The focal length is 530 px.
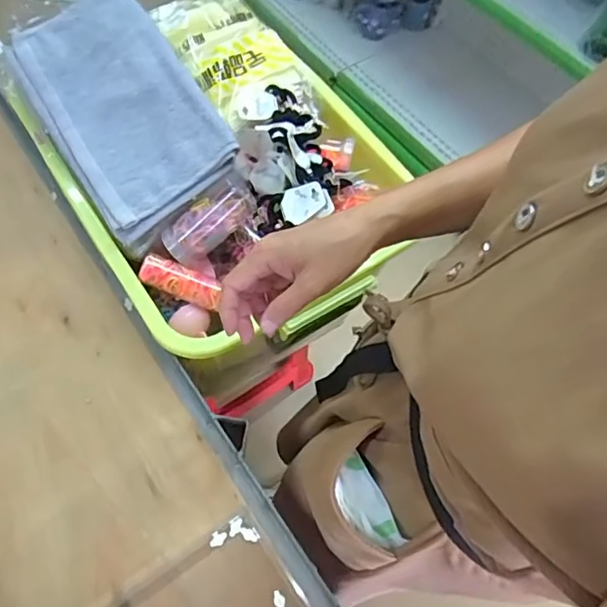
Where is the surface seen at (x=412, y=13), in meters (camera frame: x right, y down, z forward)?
(0.309, -0.864, 1.658)

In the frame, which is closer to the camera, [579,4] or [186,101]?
[186,101]

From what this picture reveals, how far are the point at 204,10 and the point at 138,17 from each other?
5.51 inches

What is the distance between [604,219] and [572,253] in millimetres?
16

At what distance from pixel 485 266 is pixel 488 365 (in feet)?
0.243

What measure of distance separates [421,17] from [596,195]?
5.494 ft

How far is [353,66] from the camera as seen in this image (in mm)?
1635

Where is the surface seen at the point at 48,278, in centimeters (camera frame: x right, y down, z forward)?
(-32.1, -3.2, 62.3)

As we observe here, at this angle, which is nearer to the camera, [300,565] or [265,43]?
[300,565]

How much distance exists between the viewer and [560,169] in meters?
0.257

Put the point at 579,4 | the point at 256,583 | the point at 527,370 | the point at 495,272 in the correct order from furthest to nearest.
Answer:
the point at 579,4, the point at 256,583, the point at 495,272, the point at 527,370

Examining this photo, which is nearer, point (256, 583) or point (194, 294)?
point (256, 583)

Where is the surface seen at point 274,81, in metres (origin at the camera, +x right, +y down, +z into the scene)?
(-0.044, -0.308, 0.740)

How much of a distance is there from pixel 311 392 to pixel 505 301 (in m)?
1.133

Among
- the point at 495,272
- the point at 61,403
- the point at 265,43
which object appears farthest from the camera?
the point at 265,43

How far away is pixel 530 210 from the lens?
0.263 m

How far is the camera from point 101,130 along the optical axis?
63.1 centimetres

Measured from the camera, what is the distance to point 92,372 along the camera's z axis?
583mm

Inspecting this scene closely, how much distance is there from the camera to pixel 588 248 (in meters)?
0.222

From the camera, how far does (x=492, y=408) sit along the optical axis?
22.7 centimetres

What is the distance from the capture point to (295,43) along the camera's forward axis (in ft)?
5.452

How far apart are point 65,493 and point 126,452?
0.075 meters

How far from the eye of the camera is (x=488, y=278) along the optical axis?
0.917 ft
